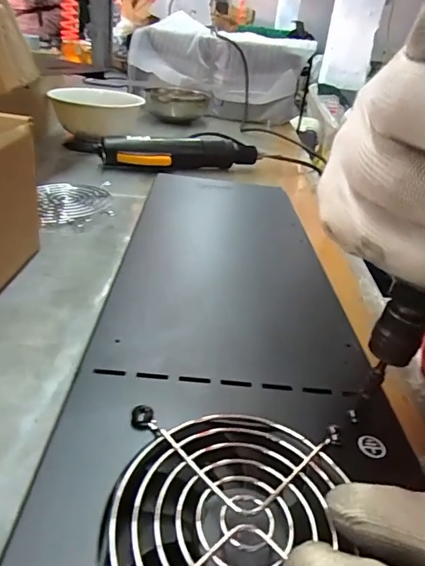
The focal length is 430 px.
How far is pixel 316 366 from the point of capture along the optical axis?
23.3 cm

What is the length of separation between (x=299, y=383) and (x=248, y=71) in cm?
80.3

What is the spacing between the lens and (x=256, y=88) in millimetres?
870

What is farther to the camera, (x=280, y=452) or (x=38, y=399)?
(x=38, y=399)

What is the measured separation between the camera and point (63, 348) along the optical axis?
25.9 centimetres

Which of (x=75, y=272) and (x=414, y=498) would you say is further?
(x=75, y=272)

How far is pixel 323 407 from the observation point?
205mm

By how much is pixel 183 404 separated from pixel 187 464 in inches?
1.28

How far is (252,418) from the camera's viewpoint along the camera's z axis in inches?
7.46

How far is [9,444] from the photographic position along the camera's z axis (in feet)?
0.66

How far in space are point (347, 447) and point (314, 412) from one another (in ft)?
0.07

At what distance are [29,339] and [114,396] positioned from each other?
0.09 metres

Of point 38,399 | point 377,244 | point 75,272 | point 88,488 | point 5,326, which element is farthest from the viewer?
point 75,272

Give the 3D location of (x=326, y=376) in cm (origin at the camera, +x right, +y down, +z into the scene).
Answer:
(5.9, 4.7, 22.6)

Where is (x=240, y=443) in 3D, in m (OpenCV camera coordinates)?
(0.011, 0.063, 0.178)

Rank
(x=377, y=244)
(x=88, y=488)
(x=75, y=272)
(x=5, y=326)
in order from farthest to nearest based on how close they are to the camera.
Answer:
(x=75, y=272)
(x=5, y=326)
(x=88, y=488)
(x=377, y=244)

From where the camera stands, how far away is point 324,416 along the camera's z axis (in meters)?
0.20

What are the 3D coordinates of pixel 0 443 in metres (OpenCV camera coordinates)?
(-0.094, 0.070, 0.199)

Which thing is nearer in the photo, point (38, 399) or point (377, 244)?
point (377, 244)

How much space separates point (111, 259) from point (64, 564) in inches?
9.25

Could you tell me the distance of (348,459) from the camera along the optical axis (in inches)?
7.19

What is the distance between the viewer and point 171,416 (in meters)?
0.19

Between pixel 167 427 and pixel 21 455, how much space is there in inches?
2.65
